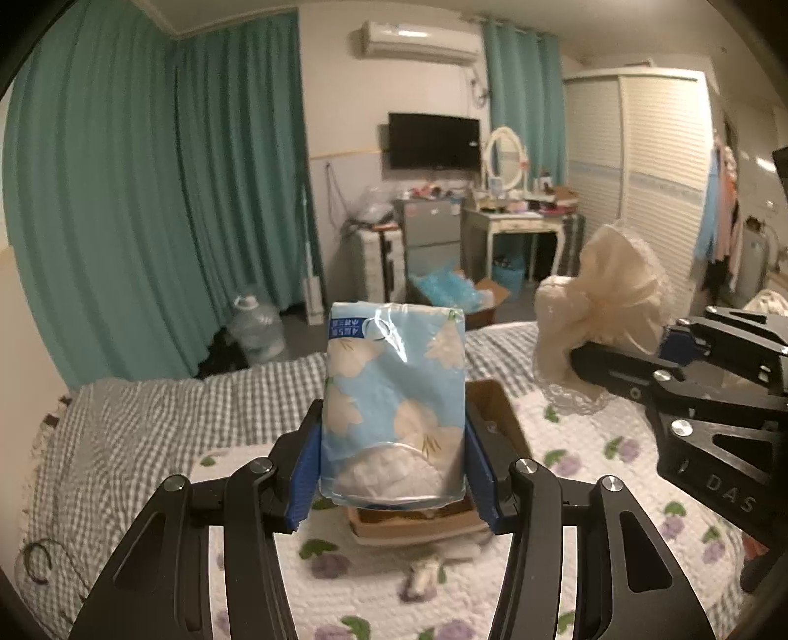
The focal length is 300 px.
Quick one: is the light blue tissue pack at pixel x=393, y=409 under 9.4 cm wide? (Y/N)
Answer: Y
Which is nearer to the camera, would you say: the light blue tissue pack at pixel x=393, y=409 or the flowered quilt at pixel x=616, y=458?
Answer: That would be the light blue tissue pack.
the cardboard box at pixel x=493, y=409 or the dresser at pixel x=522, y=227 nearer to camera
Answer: The cardboard box is closest.
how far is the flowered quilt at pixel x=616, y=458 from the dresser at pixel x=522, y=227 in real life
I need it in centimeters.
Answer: Just about 195 cm.
